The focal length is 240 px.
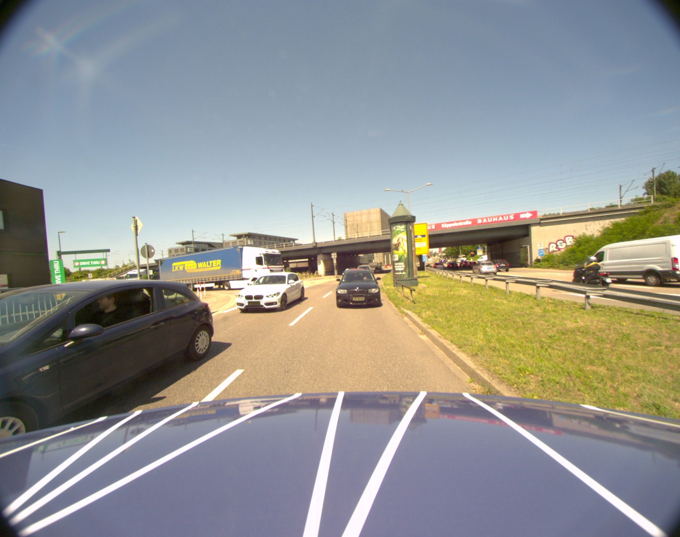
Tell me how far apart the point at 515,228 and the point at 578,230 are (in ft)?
21.8

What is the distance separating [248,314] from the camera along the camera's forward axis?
9220mm

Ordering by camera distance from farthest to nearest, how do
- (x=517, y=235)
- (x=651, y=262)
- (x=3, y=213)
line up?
(x=517, y=235)
(x=3, y=213)
(x=651, y=262)

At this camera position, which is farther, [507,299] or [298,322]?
[507,299]

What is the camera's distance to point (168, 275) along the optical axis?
27.8m

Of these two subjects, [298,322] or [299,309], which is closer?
[298,322]

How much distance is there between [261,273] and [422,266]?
47.0m

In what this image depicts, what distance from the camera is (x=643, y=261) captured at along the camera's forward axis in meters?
12.6

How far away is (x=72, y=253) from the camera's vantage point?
41.1 feet

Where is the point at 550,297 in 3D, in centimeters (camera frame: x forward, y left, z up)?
(1062, -928, -129)

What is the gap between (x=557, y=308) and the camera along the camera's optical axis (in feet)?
24.3

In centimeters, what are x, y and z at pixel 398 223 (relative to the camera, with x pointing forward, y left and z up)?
(1474, -356, 272)

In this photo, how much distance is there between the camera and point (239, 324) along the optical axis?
25.0 feet

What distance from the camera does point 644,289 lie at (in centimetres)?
1197

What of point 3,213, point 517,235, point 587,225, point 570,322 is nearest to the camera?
point 570,322

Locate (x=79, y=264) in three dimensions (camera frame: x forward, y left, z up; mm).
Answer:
(12628, 13457, 192)

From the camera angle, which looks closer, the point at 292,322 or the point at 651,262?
the point at 292,322

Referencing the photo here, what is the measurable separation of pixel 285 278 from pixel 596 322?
32.1 ft

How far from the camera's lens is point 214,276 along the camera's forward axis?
24.2 metres

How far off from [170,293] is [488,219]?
4031 cm

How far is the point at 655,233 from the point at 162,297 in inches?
1509

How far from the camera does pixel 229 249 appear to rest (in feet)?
75.8

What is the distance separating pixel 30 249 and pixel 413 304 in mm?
21402
